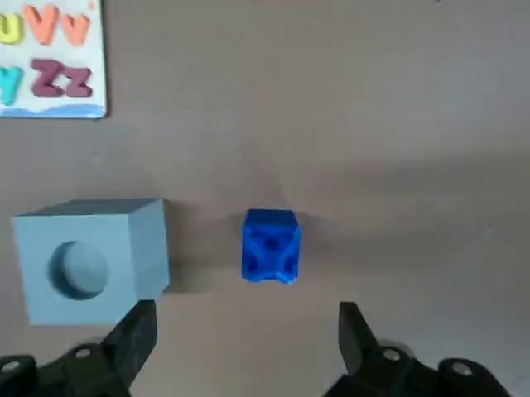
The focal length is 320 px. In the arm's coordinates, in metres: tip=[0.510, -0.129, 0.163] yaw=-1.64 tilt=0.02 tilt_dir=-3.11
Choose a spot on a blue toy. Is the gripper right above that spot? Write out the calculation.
Blue toy: pixel (270, 245)
Where the gripper would land: (257, 253)
Offset right in the image ≈ 0.011 m
Offset up in the image ≈ 0.005 m
Image right, in the arm's axes = (cos(yaw), sin(yaw)) = (cos(-1.64), sin(-1.64)) = (-0.069, -0.998)
Image up, in the arm's axes = (-sin(yaw), cos(yaw)) = (0.998, -0.069)
Move = offset right × image right + offset up × image up = 0.011 × (-0.069, -0.998) + 0.005 × (0.998, -0.069) = (0.004, -0.011) m
Target = tip + move = (0.510, -0.129) + (0.004, -0.011) = (0.514, -0.140) m
Length of the move = √(0.004² + (-0.011)²) = 0.012 m
Lined up (within 0.02 m)? 0.012 < 0.02, so yes
